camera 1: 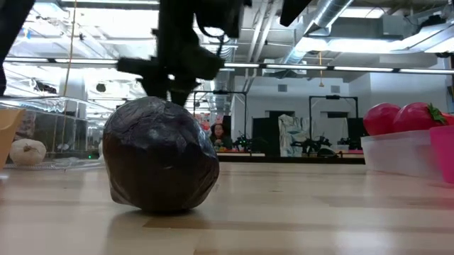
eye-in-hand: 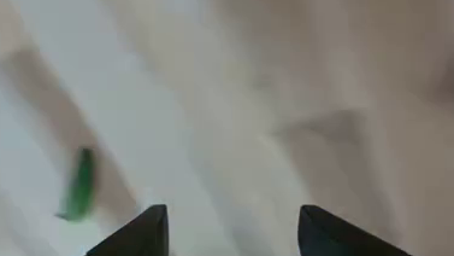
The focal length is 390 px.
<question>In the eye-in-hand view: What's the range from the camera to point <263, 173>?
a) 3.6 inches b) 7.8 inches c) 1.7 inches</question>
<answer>b</answer>
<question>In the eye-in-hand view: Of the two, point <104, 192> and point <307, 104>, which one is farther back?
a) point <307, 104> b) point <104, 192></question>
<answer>b</answer>
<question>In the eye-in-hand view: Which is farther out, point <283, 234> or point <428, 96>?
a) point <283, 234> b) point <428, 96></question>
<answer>a</answer>
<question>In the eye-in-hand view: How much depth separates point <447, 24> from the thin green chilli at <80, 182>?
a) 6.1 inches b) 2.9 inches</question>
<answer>b</answer>
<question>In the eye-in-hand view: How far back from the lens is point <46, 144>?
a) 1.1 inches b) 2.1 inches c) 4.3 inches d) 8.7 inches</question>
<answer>d</answer>
